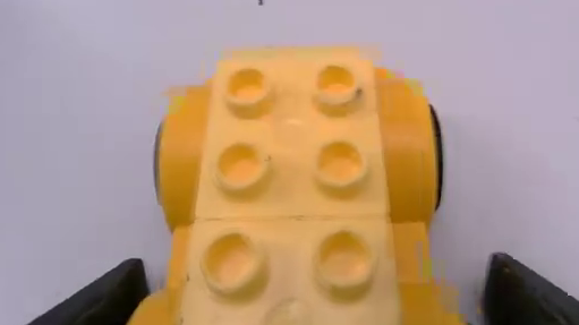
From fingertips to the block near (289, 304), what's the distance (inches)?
1.4

